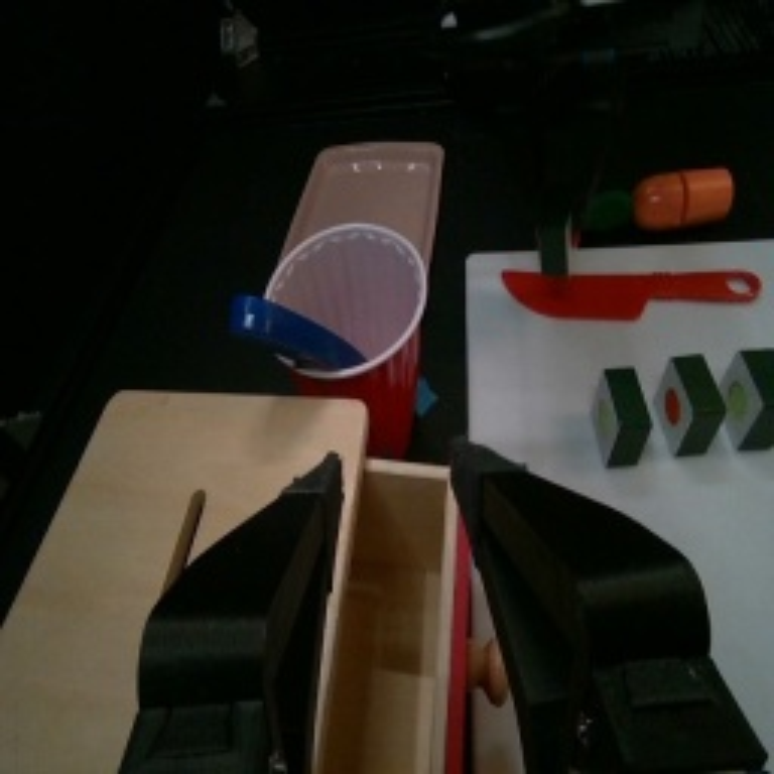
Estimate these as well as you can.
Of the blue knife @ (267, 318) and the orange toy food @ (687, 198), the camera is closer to the blue knife.
